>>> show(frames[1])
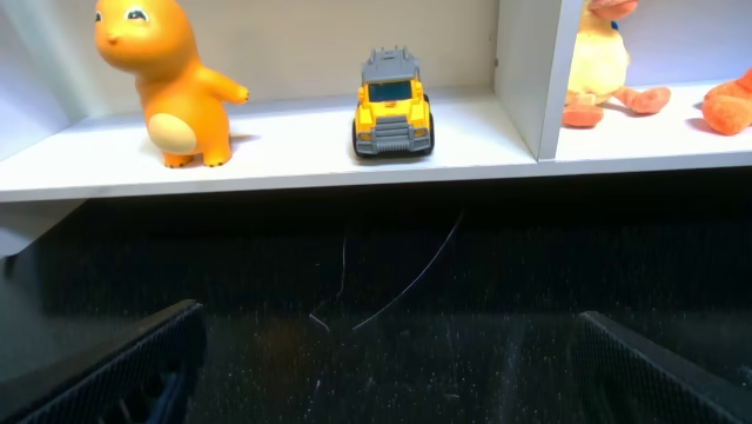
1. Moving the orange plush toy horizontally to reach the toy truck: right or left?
Right.
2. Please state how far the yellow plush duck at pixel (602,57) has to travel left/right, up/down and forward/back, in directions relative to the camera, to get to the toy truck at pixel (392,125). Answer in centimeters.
18 cm to the left / 7 cm down / 4 cm back.
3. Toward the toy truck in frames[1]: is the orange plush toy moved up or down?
Down.
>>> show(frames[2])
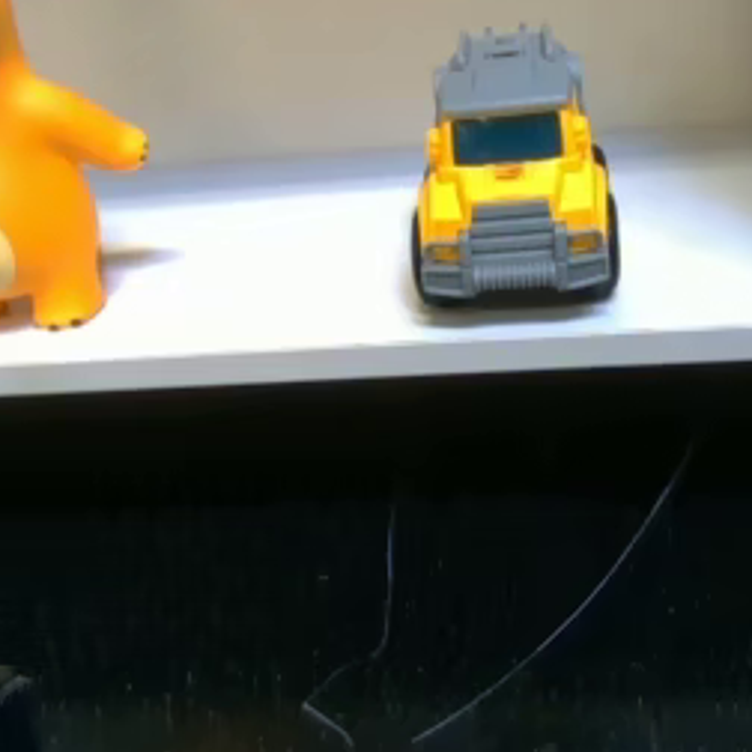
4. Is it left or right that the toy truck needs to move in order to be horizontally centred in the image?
Left.
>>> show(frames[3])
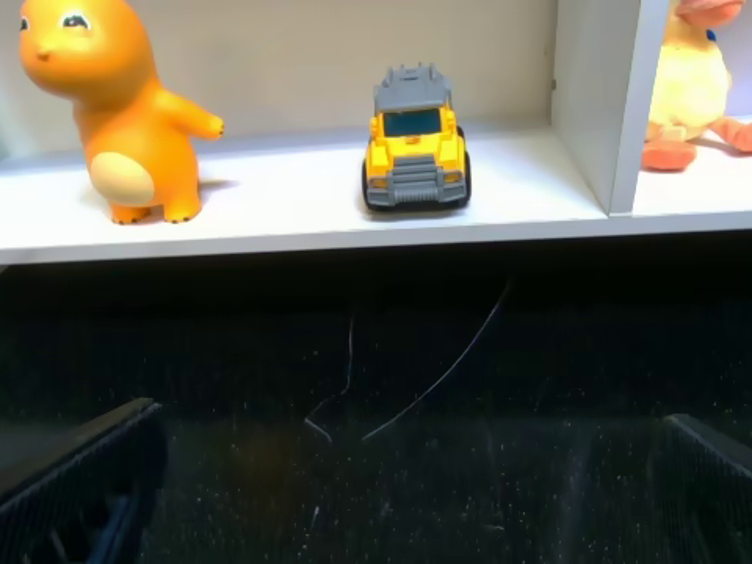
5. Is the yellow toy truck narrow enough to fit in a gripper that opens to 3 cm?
No.
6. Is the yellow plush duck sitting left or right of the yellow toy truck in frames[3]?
Right.
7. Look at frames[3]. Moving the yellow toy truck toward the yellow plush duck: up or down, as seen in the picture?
Up.
